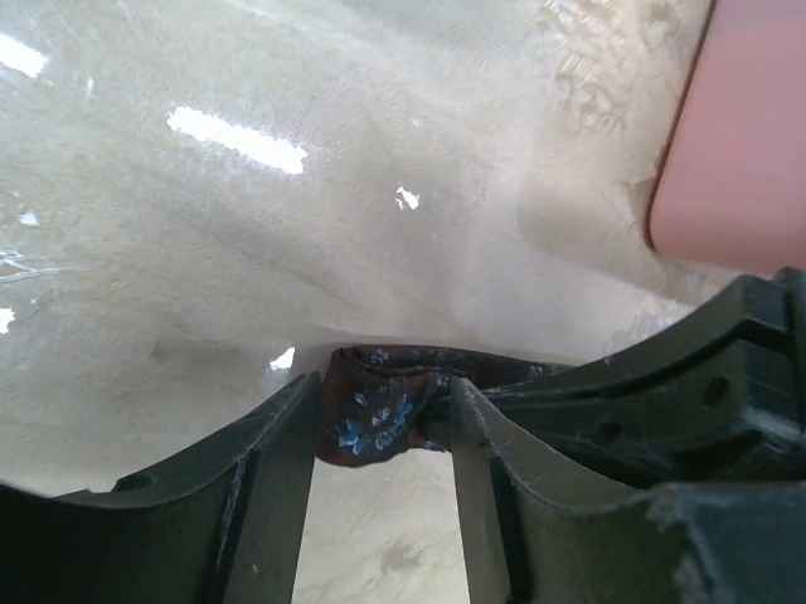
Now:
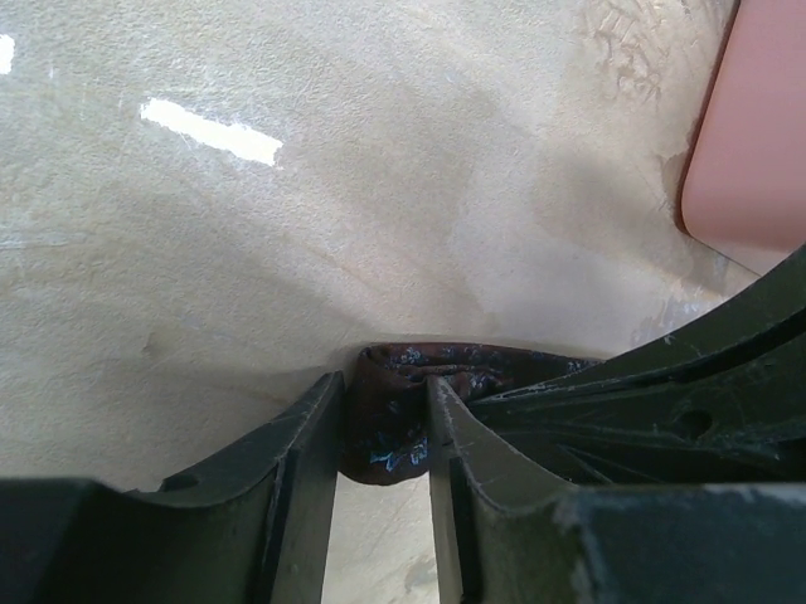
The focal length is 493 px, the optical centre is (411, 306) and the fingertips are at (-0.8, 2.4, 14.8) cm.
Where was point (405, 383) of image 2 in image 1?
[373, 380]
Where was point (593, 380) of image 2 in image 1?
[540, 389]
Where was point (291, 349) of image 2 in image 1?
[276, 354]
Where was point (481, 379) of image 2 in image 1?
[446, 378]
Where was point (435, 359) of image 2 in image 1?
[402, 359]
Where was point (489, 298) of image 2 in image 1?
[458, 311]
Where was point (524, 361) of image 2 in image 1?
[487, 364]
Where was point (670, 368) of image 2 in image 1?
[603, 385]
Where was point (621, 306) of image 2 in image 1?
[592, 318]
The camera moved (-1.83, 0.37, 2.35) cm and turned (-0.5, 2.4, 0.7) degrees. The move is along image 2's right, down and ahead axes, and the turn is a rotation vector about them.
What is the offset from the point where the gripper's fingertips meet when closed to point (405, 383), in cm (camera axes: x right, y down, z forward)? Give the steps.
Match in image 1: (373, 380)
Lens distortion: small
Without the rotation = (373, 380) rotated by (0.5, -2.4, -0.7) degrees = (353, 376)
Parallax in x = 353 - 405 = -52 px
Pixels from centre = 353 - 411 = -58 px
Depth = (focal length * move right - pixels from centre * move ahead) / parallax = (493 * (-1.83) - (-58) * 2.35) / (-52) = (-902.19 - (-136.3)) / (-52) = -765.89 / (-52) = 14.7 cm
Right of the camera = (x - centre x) * depth / focal length = (405 - 411) * 14.7 / 493 = -0.2 cm
Down from the camera = (y - centre y) * depth / focal length = (383 - 306) * 14.7 / 493 = 2.3 cm
From the fingertips = (right, down, depth) - fingertips = (-0.2, 2.3, 14.7) - (-0.8, 2.4, 14.8) = (0.6, -0.1, -0.1) cm
Between the fingers? yes
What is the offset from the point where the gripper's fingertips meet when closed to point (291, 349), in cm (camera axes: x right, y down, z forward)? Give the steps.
Match in image 1: (276, 354)
Lens distortion: small
Without the rotation = (276, 354) rotated by (0.5, -2.4, -0.7) degrees = (254, 352)
Parallax in x = 254 - 291 = -37 px
Pixels from centre = 254 - 411 = -157 px
Depth = (focal length * move right - pixels from centre * move ahead) / parallax = (493 * (-1.83) - (-157) * 2.35) / (-37) = (-902.19 - (-368.95)) / (-37) = -533.24 / (-37) = 14.4 cm
Right of the camera = (x - centre x) * depth / focal length = (291 - 411) * 14.4 / 493 = -3.5 cm
Down from the camera = (y - centre y) * depth / focal length = (349 - 306) * 14.4 / 493 = 1.3 cm
From the fingertips = (right, down, depth) - fingertips = (-3.5, 1.3, 14.4) - (-0.8, 2.4, 14.8) = (-2.7, -1.1, -0.4) cm
Between the fingers? maybe
